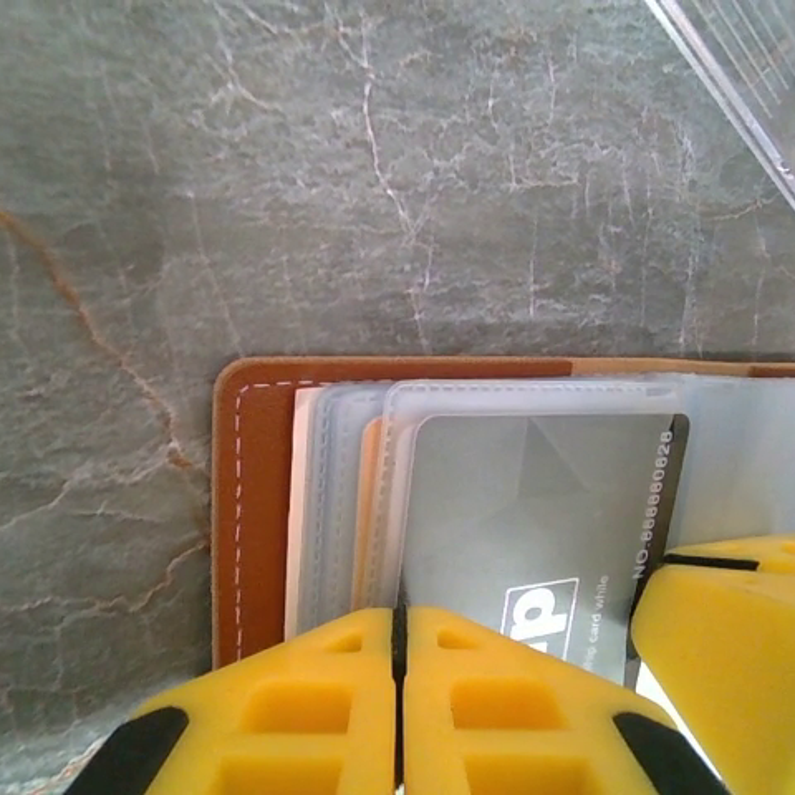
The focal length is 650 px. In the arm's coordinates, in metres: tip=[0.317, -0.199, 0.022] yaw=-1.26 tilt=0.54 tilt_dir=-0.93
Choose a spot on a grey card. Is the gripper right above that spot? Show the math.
Grey card: at (539, 514)
Spot straight below the gripper: (360, 598)
Error right in the picture ≈ 0.026 m
Error up in the picture ≈ 0.014 m
Picture right, in the arm's axes = (cos(yaw), sin(yaw)) = (cos(-1.26), sin(-1.26)) = (0.306, -0.952)
Picture up, in the arm's axes = (-sin(yaw), cos(yaw)) = (0.952, 0.306)
Move = error right × picture right + error up × picture up = 0.026 × (0.306, -0.952) + 0.014 × (0.952, 0.306) = (0.021, -0.020) m
Target = tip + move = (0.317, -0.199) + (0.021, -0.020) = (0.338, -0.219) m
Length of the move = √(0.021² + (-0.020)²) = 0.029 m
Lined up (within 0.02 m)? 0.029 ≥ 0.02, so no
